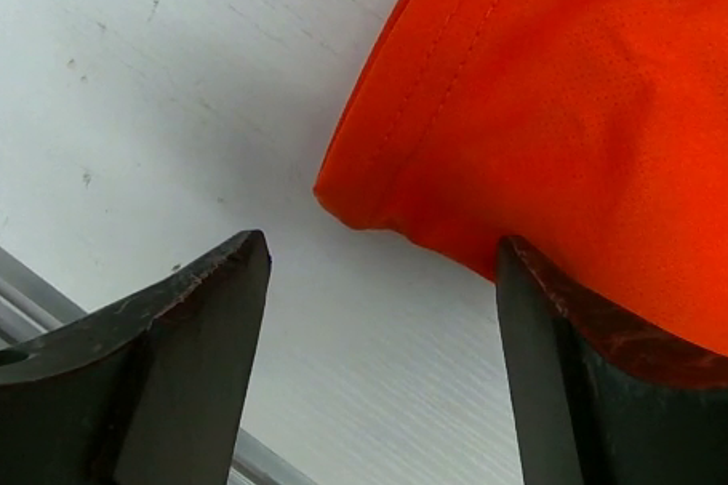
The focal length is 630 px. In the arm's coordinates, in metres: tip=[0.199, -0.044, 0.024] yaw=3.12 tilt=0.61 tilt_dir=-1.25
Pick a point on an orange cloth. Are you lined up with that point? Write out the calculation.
Orange cloth: pixel (645, 66)
Where the gripper would land if lowered straight down: (389, 231)
Gap right in the image ≈ 0.057 m
Gap up in the image ≈ 0.043 m
Image right, in the arm's axes = (cos(yaw), sin(yaw)) = (cos(3.12), sin(3.12)) = (-1.000, 0.022)
Image up, in the arm's axes = (-sin(yaw), cos(yaw)) = (-0.022, -1.000)
Move = gap right · image right + gap up · image up = 0.057 · (-1.000, 0.022) + 0.043 · (-0.022, -1.000) = (-0.058, -0.042) m
New position = tip + move = (0.199, -0.044) + (-0.058, -0.042) = (0.141, -0.086) m
Distance to move = √((-0.058)² + (-0.042)²) = 0.072 m
Lined up (within 0.02 m)? 0.072 ≥ 0.02, so no
